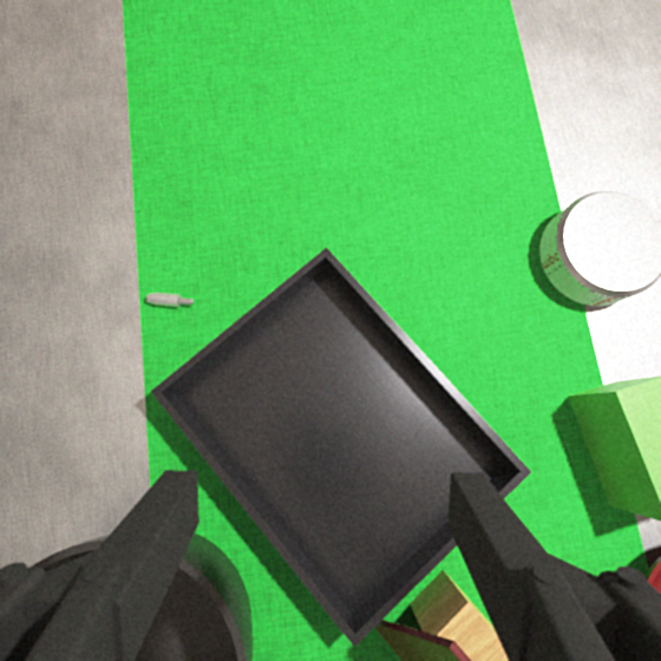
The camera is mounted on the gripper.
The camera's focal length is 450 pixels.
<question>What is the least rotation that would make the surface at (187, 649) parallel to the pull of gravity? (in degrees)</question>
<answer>Roughly 90 deg</answer>
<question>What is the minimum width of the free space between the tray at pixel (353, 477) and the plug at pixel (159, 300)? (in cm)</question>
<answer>Roughly 4.0 cm</answer>
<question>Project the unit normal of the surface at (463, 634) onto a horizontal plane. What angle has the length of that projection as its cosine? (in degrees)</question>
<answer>Roughly 90 deg</answer>
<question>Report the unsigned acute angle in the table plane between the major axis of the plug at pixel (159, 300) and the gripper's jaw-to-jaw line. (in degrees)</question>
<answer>Roughly 5 deg</answer>
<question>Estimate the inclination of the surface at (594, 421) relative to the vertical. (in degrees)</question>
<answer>Roughly 0 deg</answer>
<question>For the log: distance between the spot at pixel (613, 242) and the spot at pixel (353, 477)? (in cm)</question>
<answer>Roughly 25.9 cm</answer>
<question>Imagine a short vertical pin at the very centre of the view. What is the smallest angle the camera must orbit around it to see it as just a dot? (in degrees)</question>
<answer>Roughly 11 deg</answer>
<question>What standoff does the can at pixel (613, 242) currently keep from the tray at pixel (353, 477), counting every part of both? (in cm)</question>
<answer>Roughly 12.3 cm</answer>
